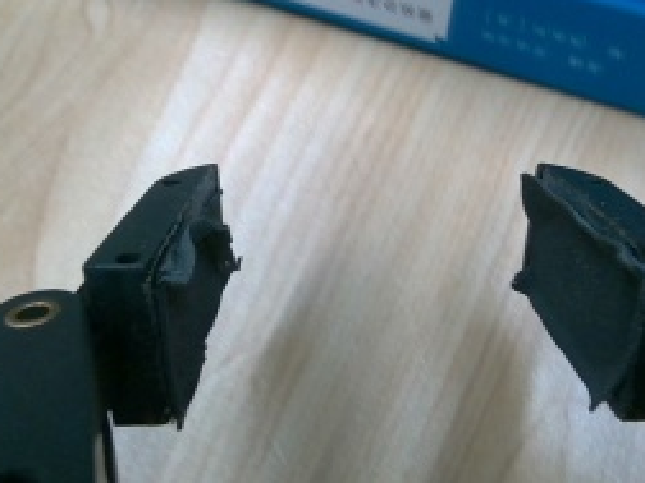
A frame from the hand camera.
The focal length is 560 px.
the spot at pixel (472, 287) distance from lens:
12cm
true distance the spot at pixel (47, 481) to the spot at pixel (564, 213):
8cm
distance camera to the spot at pixel (395, 172):
13cm
the spot at pixel (441, 405) camera distance:
11cm
nearest to cam (the spot at pixel (211, 93)|the spot at pixel (564, 213)):
The spot at pixel (564, 213)
